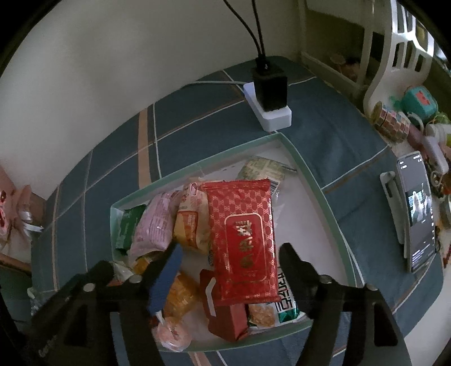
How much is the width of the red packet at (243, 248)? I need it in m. 0.053
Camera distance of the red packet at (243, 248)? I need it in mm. 141
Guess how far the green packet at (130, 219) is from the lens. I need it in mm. 224
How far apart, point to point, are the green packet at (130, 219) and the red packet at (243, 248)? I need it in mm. 177
